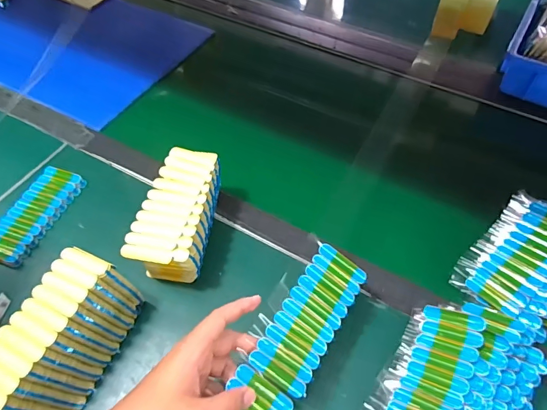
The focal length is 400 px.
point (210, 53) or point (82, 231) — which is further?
point (210, 53)

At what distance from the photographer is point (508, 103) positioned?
30.67 inches

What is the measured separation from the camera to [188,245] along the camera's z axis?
45.9 centimetres

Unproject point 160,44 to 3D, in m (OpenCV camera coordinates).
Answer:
(-0.230, -0.327, 0.819)

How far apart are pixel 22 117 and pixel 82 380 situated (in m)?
0.466

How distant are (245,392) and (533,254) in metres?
0.371

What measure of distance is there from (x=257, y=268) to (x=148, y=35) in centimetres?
54.8

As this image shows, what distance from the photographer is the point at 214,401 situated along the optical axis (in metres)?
0.345

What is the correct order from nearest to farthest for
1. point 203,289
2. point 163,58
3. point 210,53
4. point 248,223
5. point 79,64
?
point 203,289, point 248,223, point 79,64, point 163,58, point 210,53

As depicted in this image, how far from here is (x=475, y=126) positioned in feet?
2.775

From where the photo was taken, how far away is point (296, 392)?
0.387m

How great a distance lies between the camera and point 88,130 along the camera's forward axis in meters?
0.676

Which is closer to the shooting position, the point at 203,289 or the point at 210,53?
the point at 203,289

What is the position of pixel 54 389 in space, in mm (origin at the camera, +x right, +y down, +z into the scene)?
(-220, 185, 410)

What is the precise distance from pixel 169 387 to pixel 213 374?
0.062m

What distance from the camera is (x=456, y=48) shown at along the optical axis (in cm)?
79.4

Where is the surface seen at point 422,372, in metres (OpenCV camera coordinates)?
(0.149, 0.167, 0.395)

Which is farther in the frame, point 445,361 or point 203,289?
point 203,289

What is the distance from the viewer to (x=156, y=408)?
0.326 metres

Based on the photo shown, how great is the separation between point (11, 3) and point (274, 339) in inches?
37.76

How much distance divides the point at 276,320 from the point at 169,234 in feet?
0.527

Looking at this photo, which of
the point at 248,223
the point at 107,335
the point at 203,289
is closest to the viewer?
the point at 107,335

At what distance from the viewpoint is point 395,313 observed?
48.0cm
